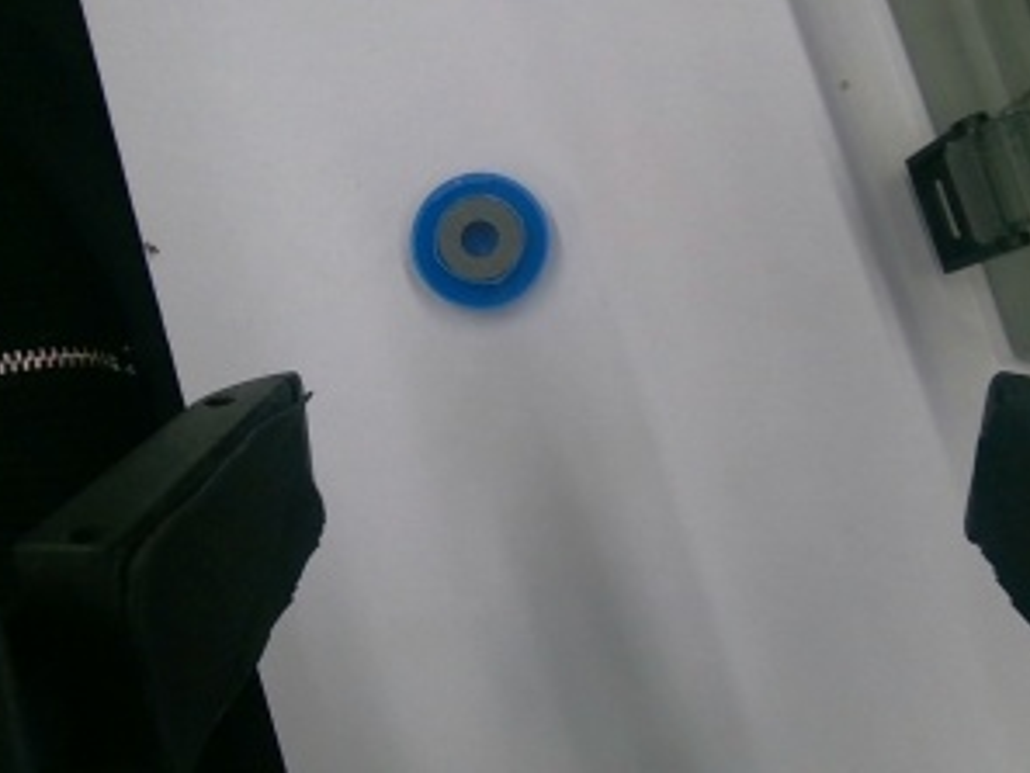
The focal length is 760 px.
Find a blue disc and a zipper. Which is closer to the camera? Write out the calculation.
Blue disc: at (483, 230), depth ≈ 16.1 cm
Zipper: at (29, 362), depth ≈ 19.8 cm
Depths: 16.1 < 19.8
Closer: blue disc
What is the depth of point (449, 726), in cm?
15.9
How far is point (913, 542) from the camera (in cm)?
16.3
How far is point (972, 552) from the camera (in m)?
0.164
